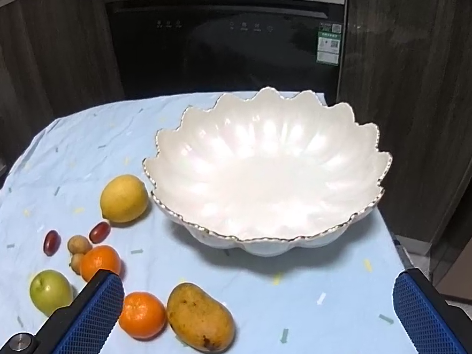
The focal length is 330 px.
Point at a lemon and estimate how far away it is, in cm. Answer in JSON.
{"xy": [123, 201], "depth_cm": 35.6}
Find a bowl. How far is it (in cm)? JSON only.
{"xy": [266, 175], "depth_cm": 43.3}
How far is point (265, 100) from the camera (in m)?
0.482
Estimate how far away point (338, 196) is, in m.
0.387
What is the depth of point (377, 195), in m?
0.303
